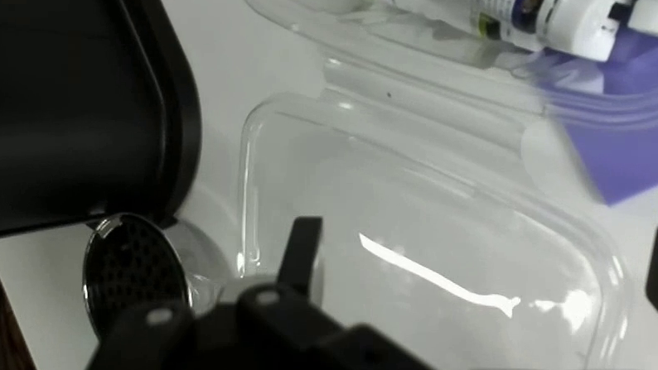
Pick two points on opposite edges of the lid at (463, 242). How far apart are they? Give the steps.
Actual size ≈ 19.8 cm
Edges: (244, 134), (622, 320)
Apparent size = √((622 - 244)² + (320 - 134)²) = 421 px
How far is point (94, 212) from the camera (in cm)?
32.4
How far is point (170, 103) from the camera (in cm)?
33.0
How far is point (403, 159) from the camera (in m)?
0.27
